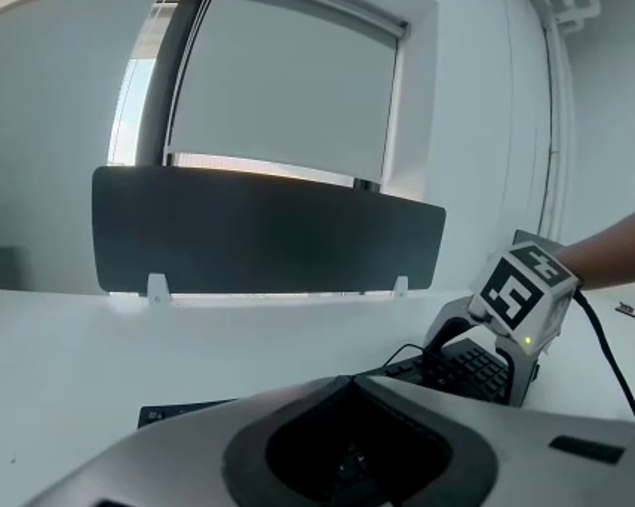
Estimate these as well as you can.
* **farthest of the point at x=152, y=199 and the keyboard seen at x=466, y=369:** The point at x=152, y=199.
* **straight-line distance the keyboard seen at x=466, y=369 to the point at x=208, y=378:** 12.8 in.
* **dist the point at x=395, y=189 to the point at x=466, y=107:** 15.3 in.
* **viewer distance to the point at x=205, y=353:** 10.7 in.
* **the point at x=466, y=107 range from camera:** 23.3 in.
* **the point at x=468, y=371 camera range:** 9.1 in.
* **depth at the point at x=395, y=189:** 28.7 in.
